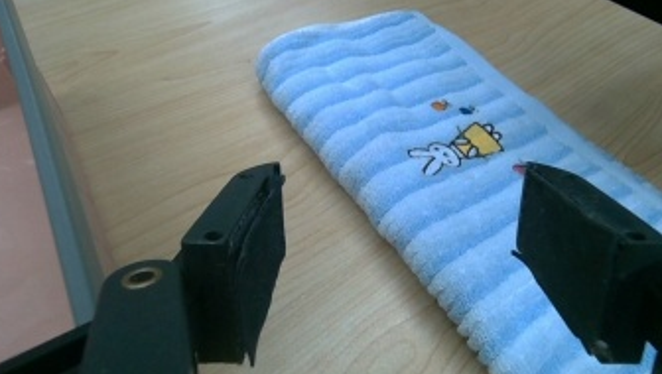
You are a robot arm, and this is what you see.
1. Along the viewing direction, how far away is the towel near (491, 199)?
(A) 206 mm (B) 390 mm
A
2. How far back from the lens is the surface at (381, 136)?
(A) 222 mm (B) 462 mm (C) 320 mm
A
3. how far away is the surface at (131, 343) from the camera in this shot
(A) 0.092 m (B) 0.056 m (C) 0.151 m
B
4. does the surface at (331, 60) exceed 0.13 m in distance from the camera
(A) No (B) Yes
B
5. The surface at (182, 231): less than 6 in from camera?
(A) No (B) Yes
A
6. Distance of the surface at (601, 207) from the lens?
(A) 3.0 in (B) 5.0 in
A
